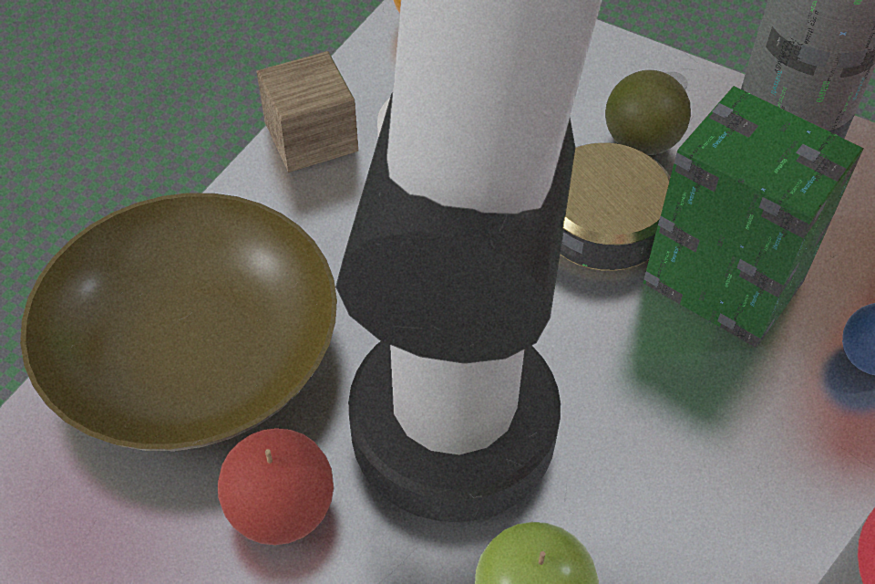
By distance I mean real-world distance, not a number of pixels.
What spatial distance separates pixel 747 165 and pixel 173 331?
346 mm

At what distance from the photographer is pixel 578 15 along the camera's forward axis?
0.362m

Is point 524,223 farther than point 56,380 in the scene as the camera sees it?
No

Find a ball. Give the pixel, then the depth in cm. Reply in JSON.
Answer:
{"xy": [648, 111], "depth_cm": 72.1}

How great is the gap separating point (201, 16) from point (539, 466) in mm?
1831

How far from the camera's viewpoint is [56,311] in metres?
0.654

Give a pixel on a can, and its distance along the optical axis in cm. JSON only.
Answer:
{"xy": [612, 206], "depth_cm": 69.1}

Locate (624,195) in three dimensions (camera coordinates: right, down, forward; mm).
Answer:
(117, -60, 696)

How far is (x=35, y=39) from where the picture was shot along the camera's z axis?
2.181 meters

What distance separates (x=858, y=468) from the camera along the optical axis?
0.624 metres

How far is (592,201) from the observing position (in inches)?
27.30

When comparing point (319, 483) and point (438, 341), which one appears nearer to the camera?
point (438, 341)

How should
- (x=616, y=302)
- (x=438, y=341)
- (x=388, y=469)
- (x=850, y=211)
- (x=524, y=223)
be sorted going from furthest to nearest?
(x=850, y=211)
(x=616, y=302)
(x=388, y=469)
(x=438, y=341)
(x=524, y=223)

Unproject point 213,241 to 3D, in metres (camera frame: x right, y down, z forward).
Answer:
(-0.140, -0.032, 0.696)

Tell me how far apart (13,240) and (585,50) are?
1.678 metres

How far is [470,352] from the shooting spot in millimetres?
481

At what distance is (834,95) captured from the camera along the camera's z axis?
697 mm

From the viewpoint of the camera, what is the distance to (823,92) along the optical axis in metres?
0.695

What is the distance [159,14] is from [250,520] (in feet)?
6.093
